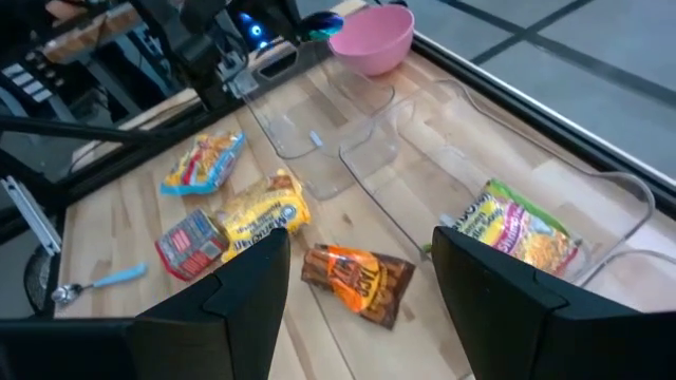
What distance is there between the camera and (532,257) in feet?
1.045

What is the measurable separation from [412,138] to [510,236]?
0.223 metres

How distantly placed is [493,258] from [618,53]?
214.9 cm

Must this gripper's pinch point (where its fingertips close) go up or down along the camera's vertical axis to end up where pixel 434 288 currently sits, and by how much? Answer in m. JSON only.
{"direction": "down", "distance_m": 0.089}

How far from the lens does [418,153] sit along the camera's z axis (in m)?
0.490

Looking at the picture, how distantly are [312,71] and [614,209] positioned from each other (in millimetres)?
550

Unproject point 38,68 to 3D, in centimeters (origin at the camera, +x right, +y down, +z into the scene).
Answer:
(-130.0, -53.1, 148.5)

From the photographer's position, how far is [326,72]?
682mm

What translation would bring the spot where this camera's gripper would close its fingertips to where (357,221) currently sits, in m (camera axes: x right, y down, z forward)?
(0.018, 0.023, 0.343)

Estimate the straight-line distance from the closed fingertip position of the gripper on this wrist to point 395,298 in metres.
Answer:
0.286

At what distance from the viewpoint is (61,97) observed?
1.654 meters

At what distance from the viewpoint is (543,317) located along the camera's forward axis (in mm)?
64

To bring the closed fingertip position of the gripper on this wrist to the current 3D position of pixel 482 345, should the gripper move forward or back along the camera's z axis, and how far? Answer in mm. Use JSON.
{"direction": "back", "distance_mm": 21}

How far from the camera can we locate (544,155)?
42.9 cm

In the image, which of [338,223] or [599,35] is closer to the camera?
[338,223]

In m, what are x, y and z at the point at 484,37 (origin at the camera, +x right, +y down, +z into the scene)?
(0.872, -0.895, 2.003)

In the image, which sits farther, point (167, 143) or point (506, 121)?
point (167, 143)

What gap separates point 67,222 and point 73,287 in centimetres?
18.0

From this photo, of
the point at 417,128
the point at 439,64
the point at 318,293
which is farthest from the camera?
the point at 439,64

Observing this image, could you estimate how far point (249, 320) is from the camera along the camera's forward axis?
7.3cm

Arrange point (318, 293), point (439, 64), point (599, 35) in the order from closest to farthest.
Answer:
point (318, 293)
point (439, 64)
point (599, 35)

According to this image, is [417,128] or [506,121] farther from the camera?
[417,128]

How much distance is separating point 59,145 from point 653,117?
1.996m

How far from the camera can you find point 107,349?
0.035 m

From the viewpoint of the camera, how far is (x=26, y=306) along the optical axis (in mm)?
541

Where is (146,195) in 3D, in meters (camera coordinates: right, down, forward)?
(-0.341, 0.011, 0.614)

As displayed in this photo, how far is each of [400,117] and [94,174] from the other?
0.614 m
